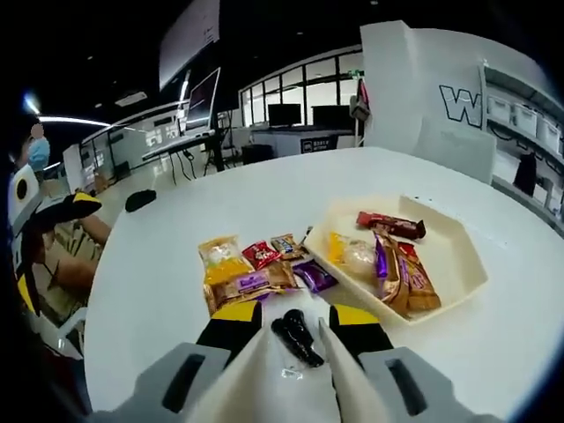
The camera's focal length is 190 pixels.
Which is at less depth: the surface at (247, 218) or the snack packets located at (251, 274)?
snack packets located at (251, 274)
Find the depth of the white bench located at (158, 264). (Unit: centimetres)
19.2
If you stretched a string from the snack packets located at (251, 274) straight to the white bench located at (158, 264), how long would it be (centimetres)?
14.2
How far off is the surface at (310, 93) from whoever took this picture (centimetres)?
347.6
Say the depth of the surface at (436, 297). (Unit: centimetres)
11.7
